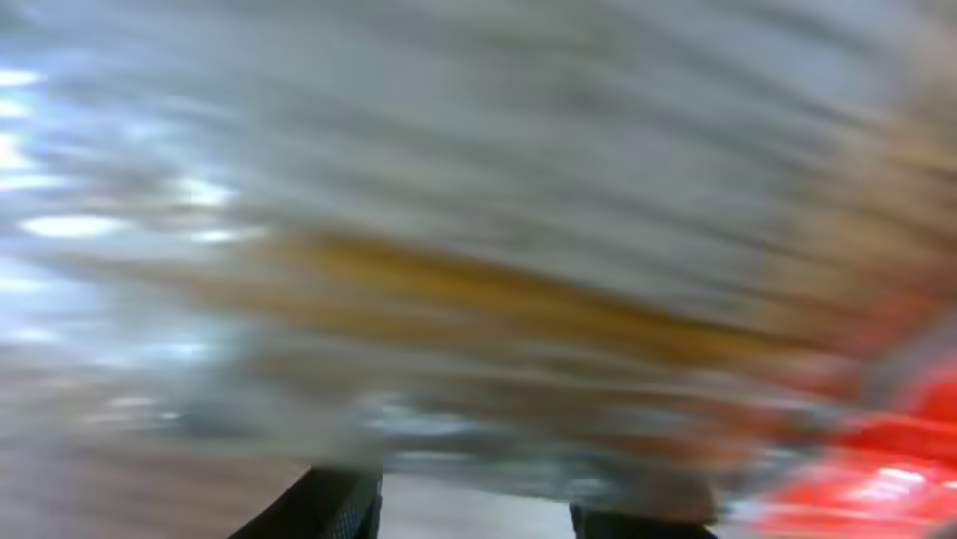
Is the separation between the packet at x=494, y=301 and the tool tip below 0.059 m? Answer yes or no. yes
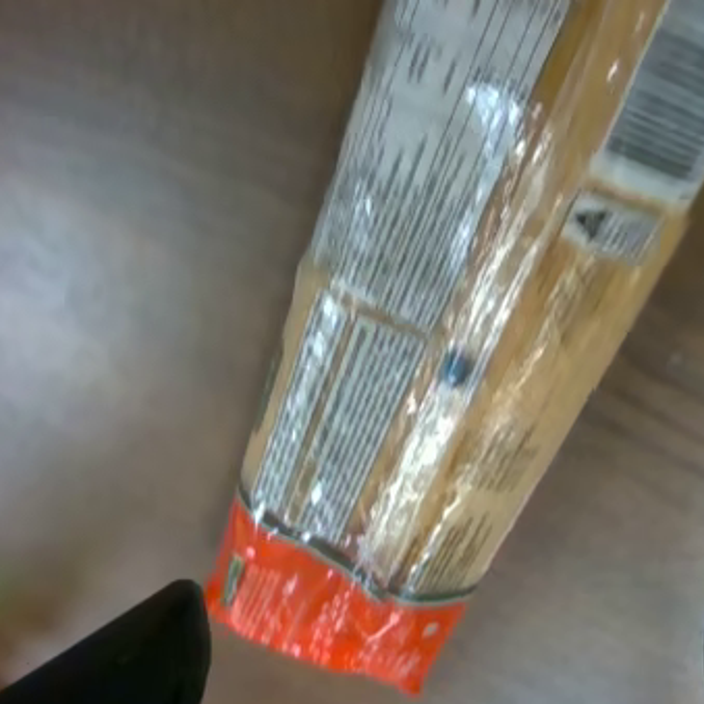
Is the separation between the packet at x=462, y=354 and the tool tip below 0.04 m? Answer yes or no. no
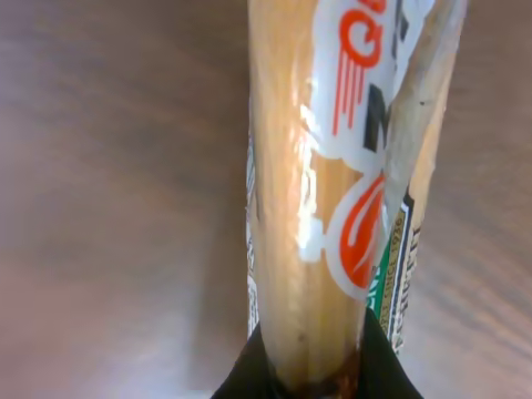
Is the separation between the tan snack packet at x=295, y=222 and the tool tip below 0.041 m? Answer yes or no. no
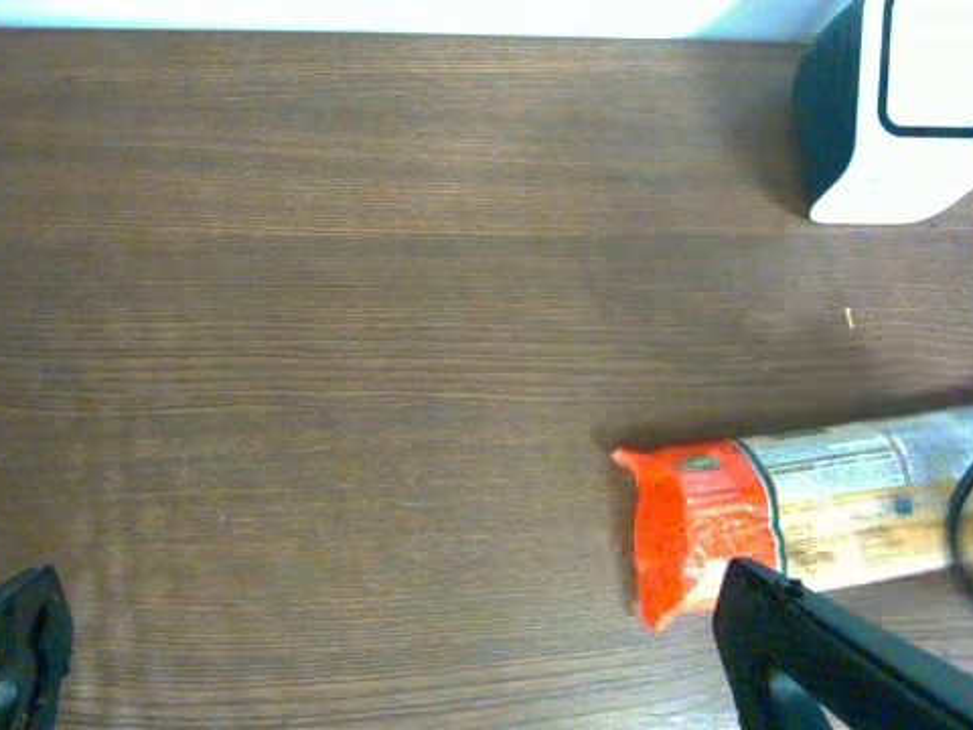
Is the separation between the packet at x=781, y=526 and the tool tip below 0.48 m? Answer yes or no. yes
